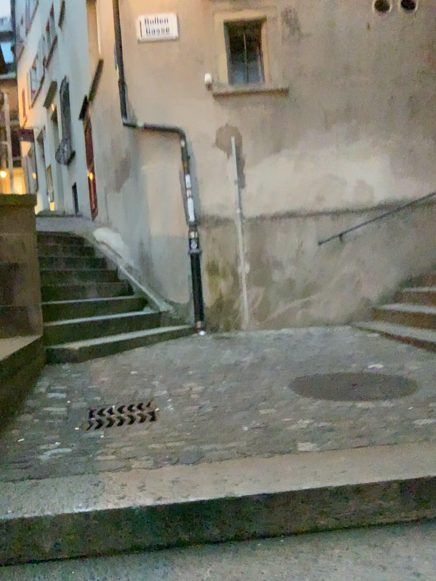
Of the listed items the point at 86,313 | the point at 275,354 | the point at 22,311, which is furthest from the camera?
the point at 86,313

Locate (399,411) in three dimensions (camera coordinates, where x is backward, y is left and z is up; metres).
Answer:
(-2.17, -0.82, -0.57)

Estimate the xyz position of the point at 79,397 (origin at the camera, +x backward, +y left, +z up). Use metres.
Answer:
(-2.94, 0.84, -0.69)

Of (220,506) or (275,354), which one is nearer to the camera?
(220,506)

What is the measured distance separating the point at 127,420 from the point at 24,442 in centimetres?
48

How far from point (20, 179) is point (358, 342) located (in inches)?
125

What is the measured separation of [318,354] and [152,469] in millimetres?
2133

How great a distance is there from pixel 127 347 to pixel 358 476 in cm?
307

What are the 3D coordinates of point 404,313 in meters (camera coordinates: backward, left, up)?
(-4.72, -1.84, -0.28)

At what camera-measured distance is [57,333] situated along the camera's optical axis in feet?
13.8

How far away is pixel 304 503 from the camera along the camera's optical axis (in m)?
1.56

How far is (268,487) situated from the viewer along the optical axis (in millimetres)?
1558

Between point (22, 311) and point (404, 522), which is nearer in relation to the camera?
point (404, 522)

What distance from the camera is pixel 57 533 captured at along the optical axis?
1.49 m

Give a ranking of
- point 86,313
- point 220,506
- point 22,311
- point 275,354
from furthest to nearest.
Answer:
point 86,313
point 22,311
point 275,354
point 220,506

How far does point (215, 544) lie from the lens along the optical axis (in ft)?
4.90

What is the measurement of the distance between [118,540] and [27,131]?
12.4ft

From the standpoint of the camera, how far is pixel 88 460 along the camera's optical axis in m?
1.86

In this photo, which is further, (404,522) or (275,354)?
(275,354)

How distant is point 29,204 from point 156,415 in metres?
2.52

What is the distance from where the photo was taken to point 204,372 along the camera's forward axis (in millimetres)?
3295

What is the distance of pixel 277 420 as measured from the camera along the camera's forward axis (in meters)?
2.19

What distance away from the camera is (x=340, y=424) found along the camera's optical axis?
2.06 meters
